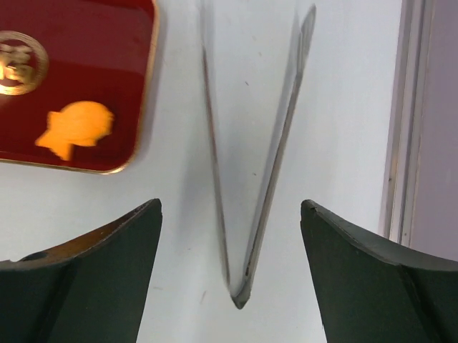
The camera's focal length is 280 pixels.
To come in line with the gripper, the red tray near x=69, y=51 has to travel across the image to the right.
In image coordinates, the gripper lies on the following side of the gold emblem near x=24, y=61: right.
